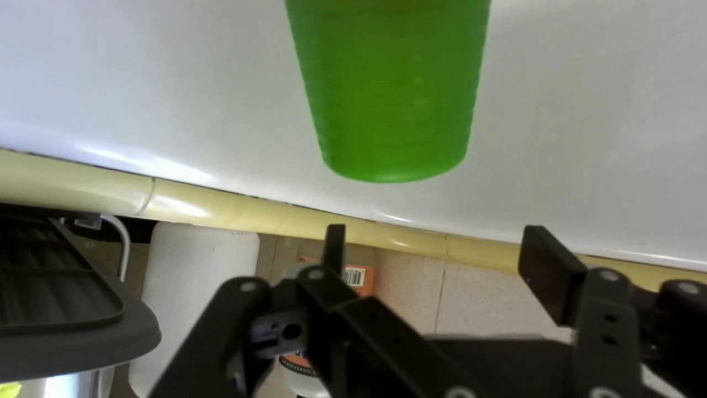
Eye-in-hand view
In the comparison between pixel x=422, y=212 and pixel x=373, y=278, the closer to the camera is pixel x=422, y=212.
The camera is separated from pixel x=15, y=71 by 14 centimetres.
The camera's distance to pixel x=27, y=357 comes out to 14 centimetres.
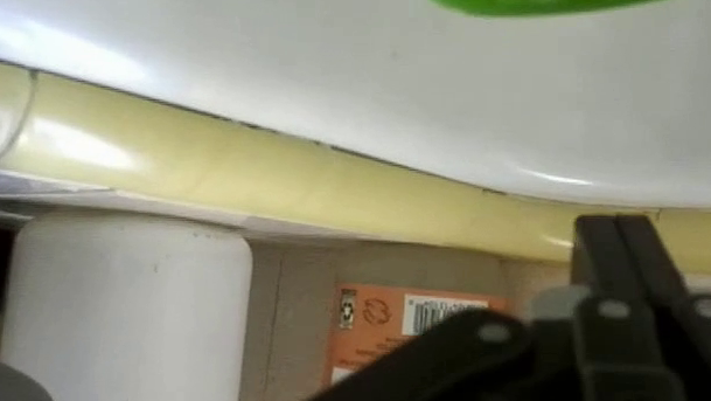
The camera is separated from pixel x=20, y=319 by 29 centimetres.
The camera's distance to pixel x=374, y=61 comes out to 21 centimetres.
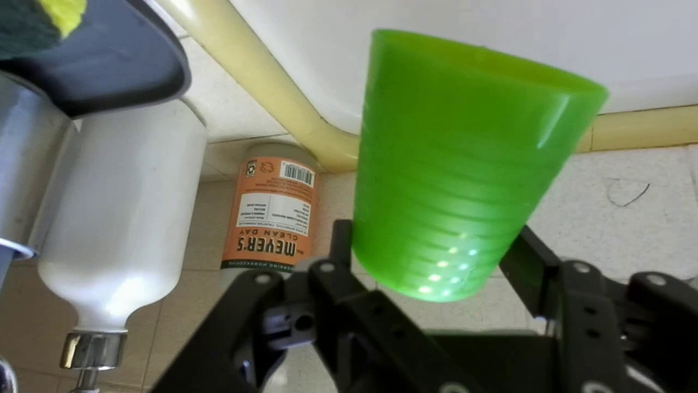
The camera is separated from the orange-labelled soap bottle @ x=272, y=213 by 30 centimetres.
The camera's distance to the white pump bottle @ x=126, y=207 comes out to 24 centimetres.
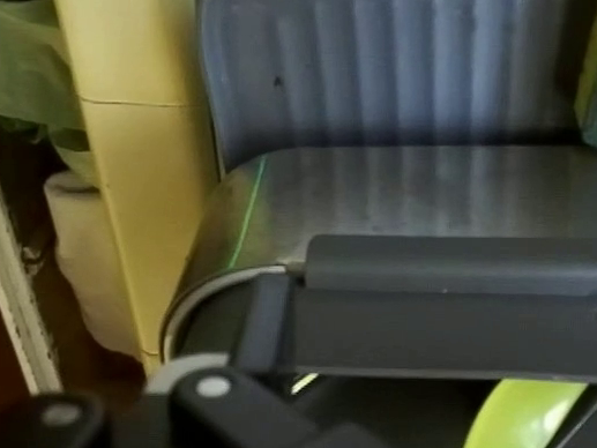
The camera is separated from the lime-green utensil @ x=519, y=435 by 23 centimetres.
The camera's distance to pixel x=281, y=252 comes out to 25 centimetres.
